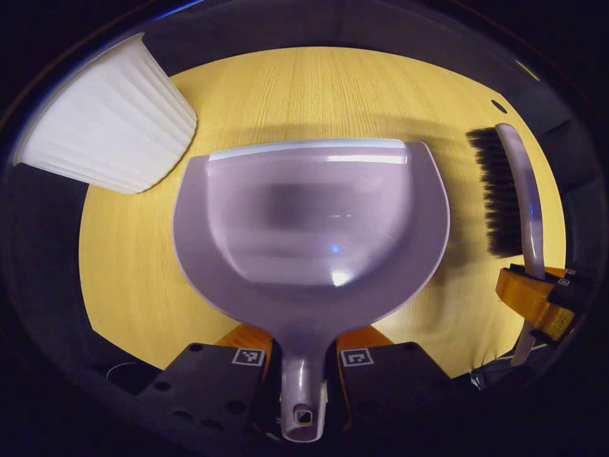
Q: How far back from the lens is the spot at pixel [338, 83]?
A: 16.7 cm
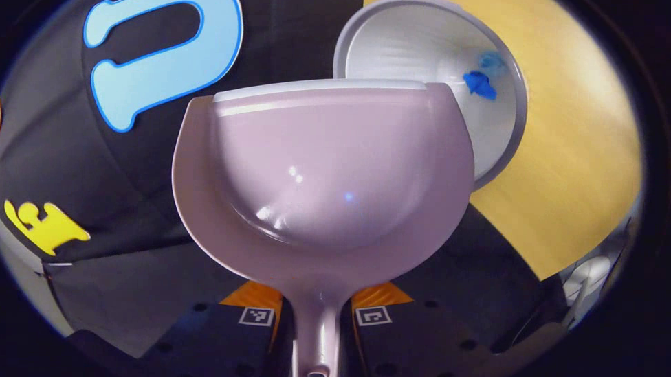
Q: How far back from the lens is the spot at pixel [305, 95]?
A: 13.1 cm
